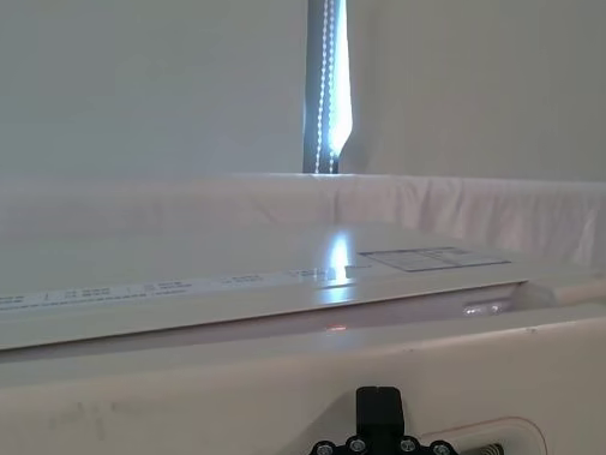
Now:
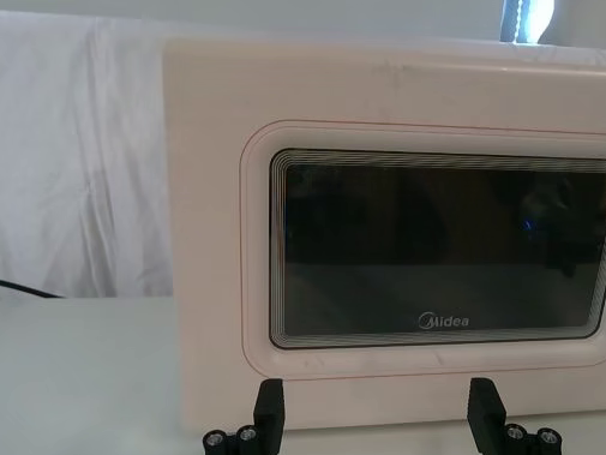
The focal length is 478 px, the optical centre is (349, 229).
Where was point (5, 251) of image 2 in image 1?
out of view
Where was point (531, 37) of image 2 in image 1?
[332, 154]
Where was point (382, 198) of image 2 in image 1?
out of view
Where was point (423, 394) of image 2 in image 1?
out of view
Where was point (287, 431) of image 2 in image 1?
out of view
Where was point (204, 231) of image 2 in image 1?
out of view
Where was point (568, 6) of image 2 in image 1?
[365, 122]
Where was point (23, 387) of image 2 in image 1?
out of view
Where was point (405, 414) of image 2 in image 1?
out of view
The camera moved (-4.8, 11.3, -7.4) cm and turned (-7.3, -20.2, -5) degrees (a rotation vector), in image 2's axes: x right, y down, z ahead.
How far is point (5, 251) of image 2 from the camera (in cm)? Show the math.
Same point in image 1: out of view, so can't triangulate
Depth ≈ 57.1 cm
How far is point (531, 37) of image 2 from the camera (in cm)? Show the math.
Same point in image 1: (332, 154)
Lens distortion: small
Without the rotation = (332, 154) rotated by (7.3, 20.2, 5) degrees = (518, 90)
Shift in y = 90 − 37 = 53 px
Pixels from centre = 90 − 229 = -139 px
Depth = (focal length × move down − pixels from centre × move ahead) ÷ shift = (478 × 11.3 − (-139) × (-7.4)) ÷ 53 = (5401.4 − 1028.6) ÷ 53 = 4372.8 ÷ 53 = 82.5 cm
